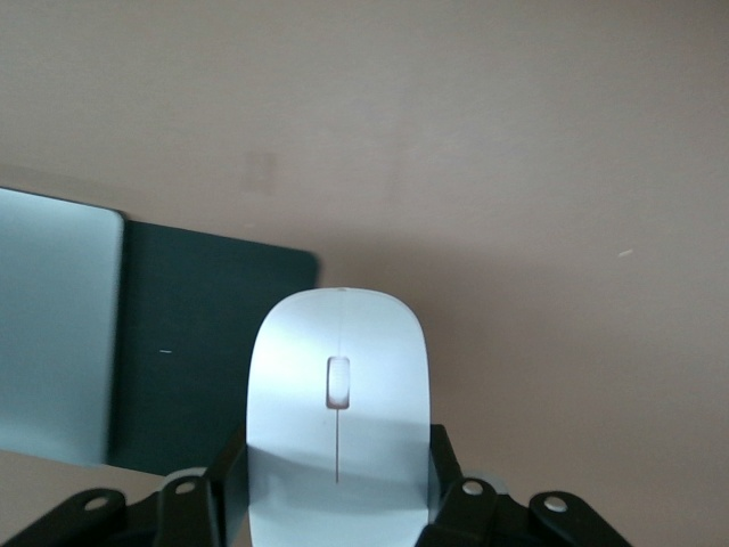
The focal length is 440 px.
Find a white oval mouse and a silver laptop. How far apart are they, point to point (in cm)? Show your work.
White oval mouse: pixel (337, 415), depth ≈ 13.8 cm
Silver laptop: pixel (59, 245), depth ≈ 32.3 cm
Difference across the image ≈ 22.8 cm
Depth difference = 32.3 − 13.8 = 18.5 cm
Straight-line distance = √(difference across the image² + depth difference²) = √(22.8² + 18.5²) = 29.4 cm
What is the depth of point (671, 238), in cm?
30.7
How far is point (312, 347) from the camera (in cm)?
14.1
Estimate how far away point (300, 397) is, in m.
0.14
